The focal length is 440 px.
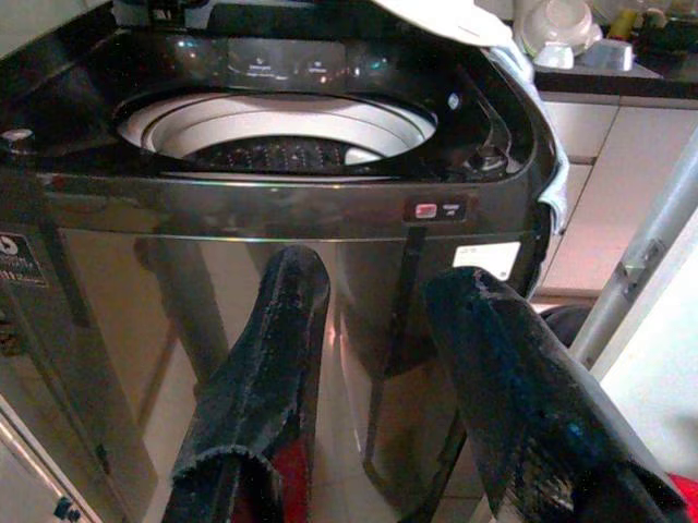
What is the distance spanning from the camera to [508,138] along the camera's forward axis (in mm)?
380

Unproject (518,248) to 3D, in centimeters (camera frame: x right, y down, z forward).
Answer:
(14.3, -0.4, 36.7)

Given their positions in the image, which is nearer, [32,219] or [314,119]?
[32,219]

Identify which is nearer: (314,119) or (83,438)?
(83,438)

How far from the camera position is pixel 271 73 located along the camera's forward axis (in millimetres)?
758

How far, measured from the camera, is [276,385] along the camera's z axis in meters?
0.062

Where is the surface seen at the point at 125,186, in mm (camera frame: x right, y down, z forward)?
(-171, -52, 346)

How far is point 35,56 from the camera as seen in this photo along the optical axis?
501 mm

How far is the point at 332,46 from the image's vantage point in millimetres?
722

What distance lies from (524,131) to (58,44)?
1.811 feet

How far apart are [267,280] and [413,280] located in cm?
30.4

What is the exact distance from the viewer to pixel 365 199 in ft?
1.137

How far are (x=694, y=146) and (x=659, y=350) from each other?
0.134 metres

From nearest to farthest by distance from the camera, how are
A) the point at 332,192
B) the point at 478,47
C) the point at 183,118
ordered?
the point at 332,192
the point at 478,47
the point at 183,118

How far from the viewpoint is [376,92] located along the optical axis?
2.383 ft

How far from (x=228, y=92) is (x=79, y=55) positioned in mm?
245

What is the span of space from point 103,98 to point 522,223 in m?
0.545

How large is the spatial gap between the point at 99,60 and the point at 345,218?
488 mm

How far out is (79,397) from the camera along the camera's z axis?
51.6 centimetres

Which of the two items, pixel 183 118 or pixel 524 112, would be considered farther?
pixel 183 118

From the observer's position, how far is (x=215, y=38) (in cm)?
72.9

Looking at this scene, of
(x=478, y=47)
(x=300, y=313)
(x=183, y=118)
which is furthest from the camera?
(x=183, y=118)

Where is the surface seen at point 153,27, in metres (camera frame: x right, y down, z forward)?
(-0.308, -0.361, 0.712)
